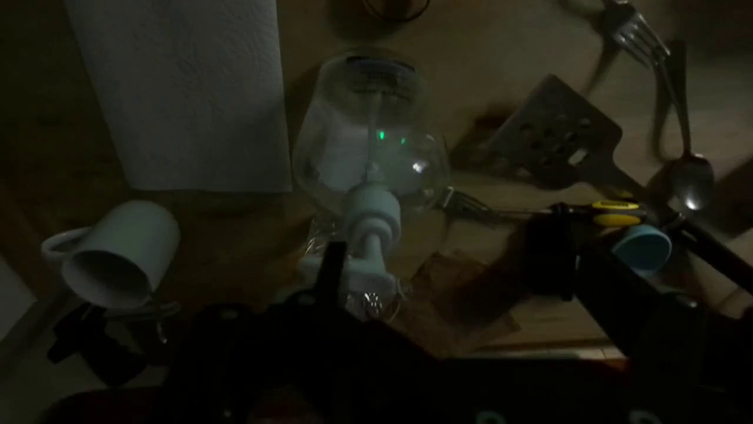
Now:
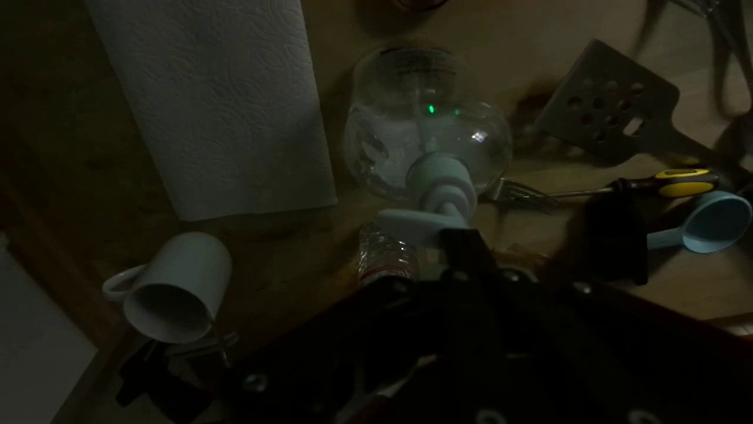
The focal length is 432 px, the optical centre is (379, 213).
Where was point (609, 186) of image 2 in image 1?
[550, 208]
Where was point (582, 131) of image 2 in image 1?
[530, 155]
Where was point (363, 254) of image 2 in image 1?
[311, 244]
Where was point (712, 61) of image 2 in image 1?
[654, 108]
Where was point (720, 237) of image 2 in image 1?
[643, 266]
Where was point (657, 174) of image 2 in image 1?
[594, 203]
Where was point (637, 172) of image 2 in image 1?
[576, 199]
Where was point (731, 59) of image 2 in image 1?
[671, 109]
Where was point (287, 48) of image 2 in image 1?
[256, 35]
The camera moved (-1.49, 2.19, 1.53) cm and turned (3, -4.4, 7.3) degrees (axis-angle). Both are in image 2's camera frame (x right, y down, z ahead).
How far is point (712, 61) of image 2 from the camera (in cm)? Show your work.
In image 1: (654, 108)
Lens distortion: small
Corrected for the turn = (654, 108) rotated by (-3, 4.4, -7.3) degrees = (684, 89)
Parallax in x = 684 - 712 = -28 px
Pixels from centre = 684 - 379 = 305 px
Depth = (focal length × move right - pixels from centre × move ahead) / parallax = (432 × (-1.49) - 305 × 1.53) / (-28) = (-643.68 - 466.65) / (-28) = -1110.33 / (-28) = 39.7 cm
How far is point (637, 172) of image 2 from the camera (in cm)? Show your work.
In image 1: (576, 199)
Lens distortion: small
Corrected for the turn = (576, 199) rotated by (-3, 4.4, -7.3) degrees = (615, 193)
Parallax in x = 615 - 637 = -22 px
Pixels from centre = 615 - 379 = 236 px
Depth = (focal length × move right - pixels from centre × move ahead) / parallax = (432 × (-1.49) - 236 × 1.53) / (-22) = (-643.68 - 361.08) / (-22) = -1004.76 / (-22) = 45.7 cm
